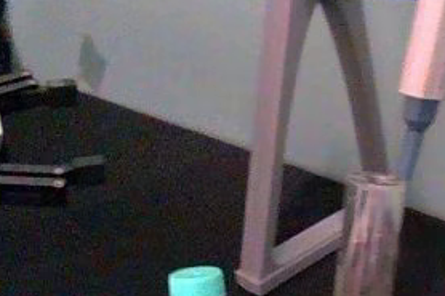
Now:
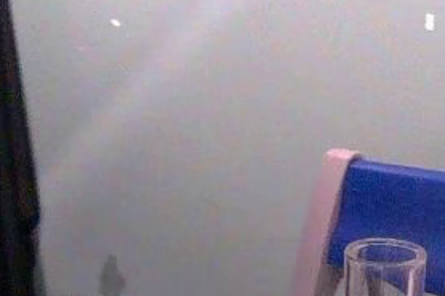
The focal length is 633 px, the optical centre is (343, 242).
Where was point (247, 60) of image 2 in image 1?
out of view
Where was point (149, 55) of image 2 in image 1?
out of view
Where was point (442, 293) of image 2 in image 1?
out of view
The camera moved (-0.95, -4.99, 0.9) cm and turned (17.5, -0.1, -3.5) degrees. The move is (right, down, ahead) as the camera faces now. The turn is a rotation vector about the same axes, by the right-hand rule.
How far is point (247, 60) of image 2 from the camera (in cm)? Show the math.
Same point in image 1: out of view, so can't triangulate
Estimated depth ≈ 60.1 cm
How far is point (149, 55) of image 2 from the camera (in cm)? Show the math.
Same point in image 1: out of view, so can't triangulate
Estimated depth ≈ 70.3 cm
